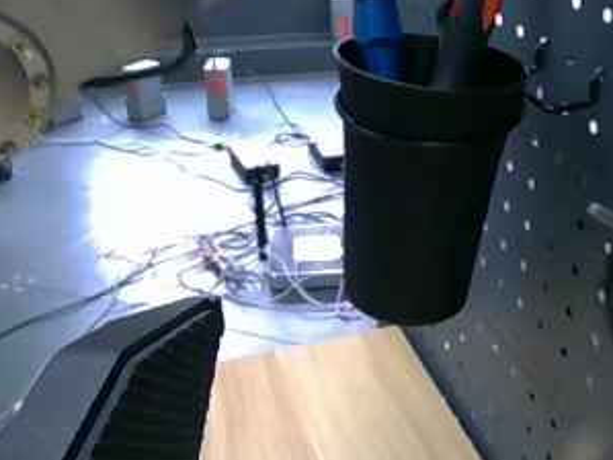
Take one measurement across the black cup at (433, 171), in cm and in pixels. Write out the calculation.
True size ≈ 12.3 cm
Edges: (428, 37), (439, 320)
Apparent size = √((439 − 428)² + (320 − 37)²) = 283 px
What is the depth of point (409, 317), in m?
0.36
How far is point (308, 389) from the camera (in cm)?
58.7
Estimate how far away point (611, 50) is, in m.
0.31
